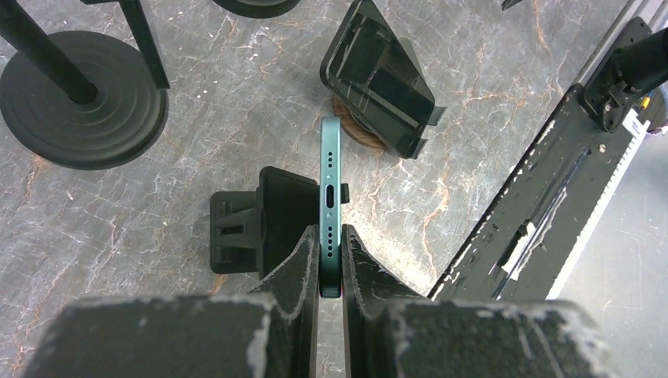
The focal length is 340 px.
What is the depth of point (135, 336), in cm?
3.2
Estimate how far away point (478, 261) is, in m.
0.37
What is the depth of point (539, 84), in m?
0.43
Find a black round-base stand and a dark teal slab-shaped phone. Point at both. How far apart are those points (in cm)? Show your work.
Black round-base stand: at (89, 135), depth ≈ 26.0 cm
Dark teal slab-shaped phone: at (330, 134), depth ≈ 12.5 cm
Difference across the image ≈ 19.1 cm
Depth difference = 26.0 - 12.5 = 13.5 cm
Total distance = sqrt(difference across the image^2 + depth difference^2) = sqrt(19.1^2 + 13.5^2) = 23.4 cm
